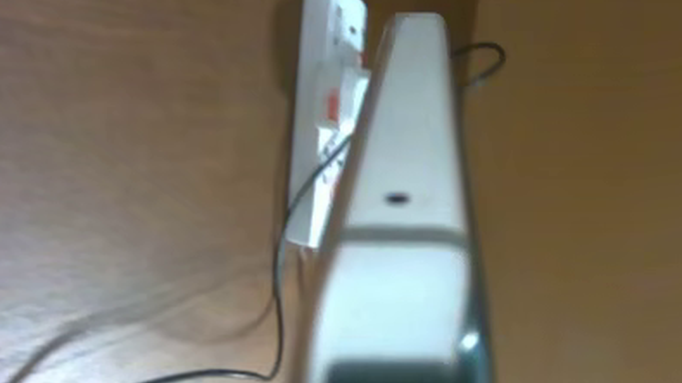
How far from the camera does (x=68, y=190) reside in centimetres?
30.9

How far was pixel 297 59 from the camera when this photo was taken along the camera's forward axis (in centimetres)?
45.4

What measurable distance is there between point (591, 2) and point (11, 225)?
27.00 inches

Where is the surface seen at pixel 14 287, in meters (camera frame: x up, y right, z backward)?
(-0.047, -0.156, -0.294)

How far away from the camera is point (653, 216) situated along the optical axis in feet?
2.197

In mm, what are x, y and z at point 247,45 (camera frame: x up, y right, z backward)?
(99, -61, -404)

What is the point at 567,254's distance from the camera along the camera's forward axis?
739 millimetres

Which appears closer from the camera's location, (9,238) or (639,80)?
(9,238)

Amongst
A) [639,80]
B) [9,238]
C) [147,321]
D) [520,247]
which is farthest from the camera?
[520,247]

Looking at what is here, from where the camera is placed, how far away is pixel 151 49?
33.8 cm

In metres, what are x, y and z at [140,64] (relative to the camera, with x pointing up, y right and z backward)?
(0.069, -0.108, -0.334)

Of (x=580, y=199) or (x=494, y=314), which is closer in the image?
(x=580, y=199)

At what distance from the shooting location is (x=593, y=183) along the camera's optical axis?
71.2cm

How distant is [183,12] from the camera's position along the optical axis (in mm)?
352

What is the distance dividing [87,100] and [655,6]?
0.651m

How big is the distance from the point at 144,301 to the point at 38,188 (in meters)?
0.101

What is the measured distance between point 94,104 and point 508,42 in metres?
0.604

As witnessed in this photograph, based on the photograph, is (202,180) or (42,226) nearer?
(42,226)

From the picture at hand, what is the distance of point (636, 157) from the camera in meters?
0.679

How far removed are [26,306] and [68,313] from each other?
0.078 feet

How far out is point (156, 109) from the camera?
0.349 meters

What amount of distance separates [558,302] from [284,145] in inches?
19.52

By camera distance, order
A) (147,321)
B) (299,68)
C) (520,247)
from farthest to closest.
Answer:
(520,247), (299,68), (147,321)
